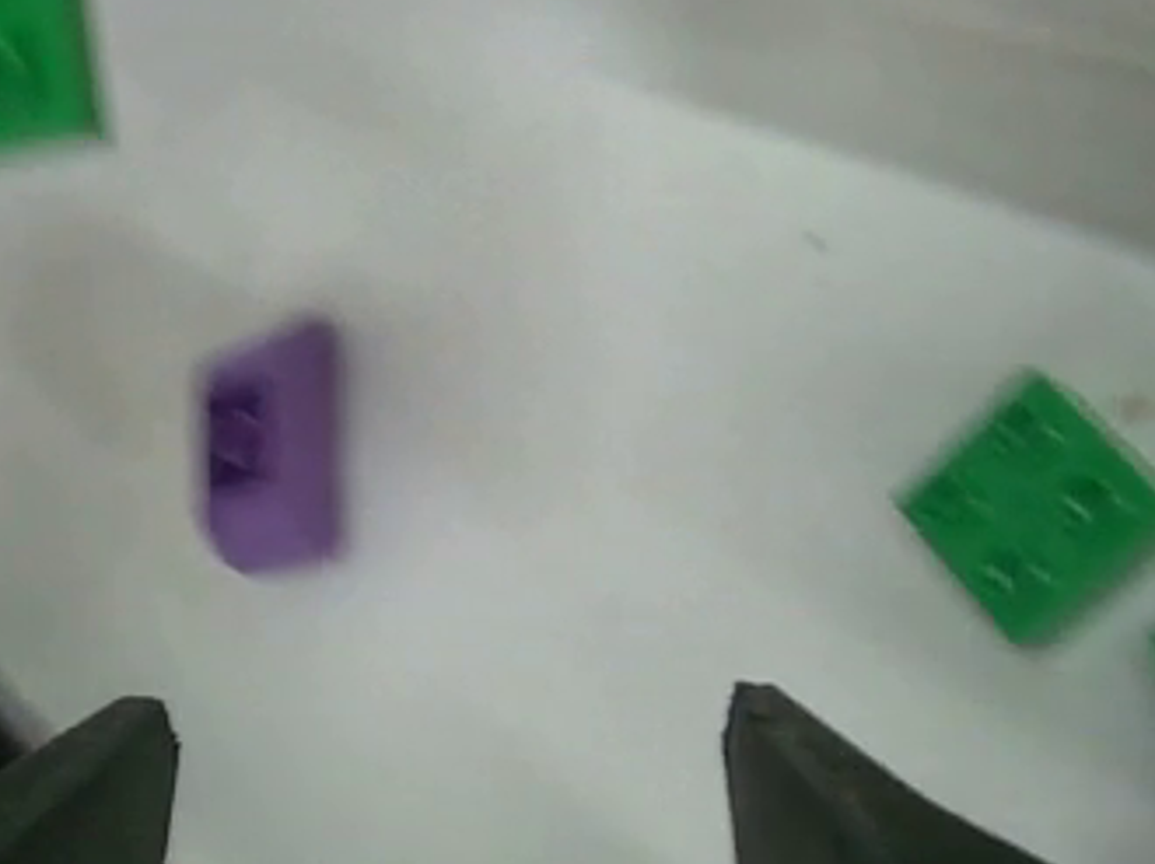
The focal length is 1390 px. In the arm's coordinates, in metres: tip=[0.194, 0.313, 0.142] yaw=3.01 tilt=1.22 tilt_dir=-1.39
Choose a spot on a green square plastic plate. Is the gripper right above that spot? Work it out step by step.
Green square plastic plate: at (1044, 505)
Spot straight below the gripper: (929, 769)
Offset right in the picture: about 0.031 m
Offset up in the picture: about 0.037 m
Picture right, in the arm's axes = (cos(yaw), sin(yaw)) = (cos(3.01), sin(3.01)) = (-0.991, 0.131)
Picture up, in the arm's axes = (-sin(yaw), cos(yaw)) = (-0.131, -0.991)
Move = offset right * picture right + offset up * picture up = 0.031 * (-0.991, 0.131) + 0.037 * (-0.131, -0.991) = (-0.036, -0.033) m
New position = tip + move = (0.194, 0.313) + (-0.036, -0.033) = (0.158, 0.280) m
Length of the move = sqrt((-0.036)^2 + (-0.033)^2) = 0.049 m
Lined up (within 0.02 m)? 0.049 >= 0.02, so no
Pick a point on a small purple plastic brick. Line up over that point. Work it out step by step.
Small purple plastic brick: at (274, 442)
Spot straight below the gripper: (929, 769)
Offset right in the picture: about -0.151 m
Offset up in the picture: about 0.086 m
Picture right, in the arm's axes = (cos(yaw), sin(yaw)) = (cos(3.01), sin(3.01)) = (-0.991, 0.131)
Picture up, in the arm's axes = (-sin(yaw), cos(yaw)) = (-0.131, -0.991)
Move = offset right * picture right + offset up * picture up = -0.151 * (-0.991, 0.131) + 0.086 * (-0.131, -0.991) = (0.138, -0.105) m
New position = tip + move = (0.194, 0.313) + (0.138, -0.105) = (0.332, 0.208) m
Length of the move = sqrt(0.138^2 + (-0.105)^2) = 0.173 m
Lined up before the move (within 0.02 m)? 0.173 >= 0.02, so no
